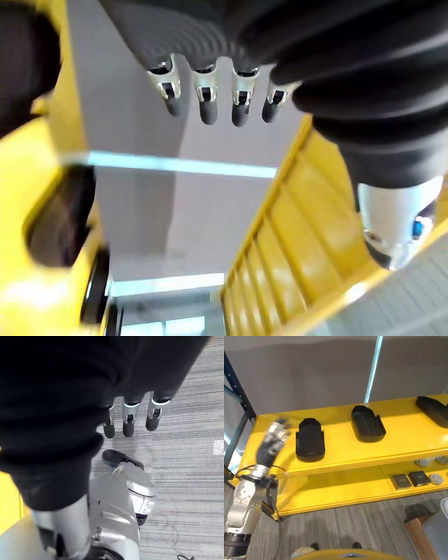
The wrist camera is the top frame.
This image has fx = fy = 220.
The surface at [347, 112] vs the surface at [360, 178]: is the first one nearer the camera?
yes

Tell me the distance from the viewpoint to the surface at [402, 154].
6.6 cm

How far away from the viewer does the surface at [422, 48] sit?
4.4 cm

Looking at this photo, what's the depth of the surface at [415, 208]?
8.2 cm

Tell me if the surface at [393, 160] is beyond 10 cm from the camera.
no

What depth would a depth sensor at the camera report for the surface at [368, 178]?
8.5 cm

